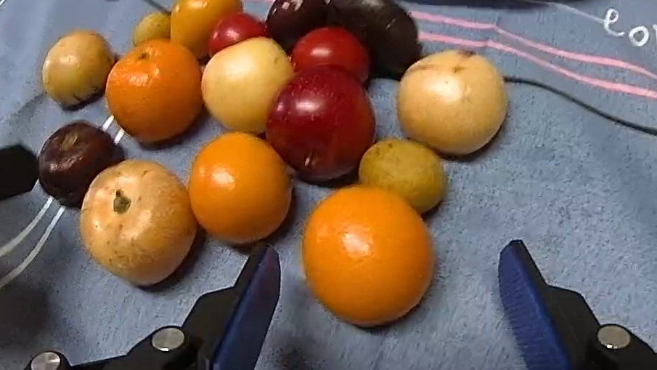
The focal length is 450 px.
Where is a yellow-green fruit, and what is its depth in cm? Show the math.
Pixel: (404, 169)
Edge pixels: (367, 151), (445, 191)
Apparent size = sqrt((445 - 367)^2 + (191 - 151)^2) = 88 px
Actual size: about 2.9 cm
Depth = focal length * actual size / apparent size = 450 * 2.9 / 88 = 14.8 cm
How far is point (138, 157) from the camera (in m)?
0.18
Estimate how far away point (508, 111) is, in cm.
17.6
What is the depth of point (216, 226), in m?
0.13
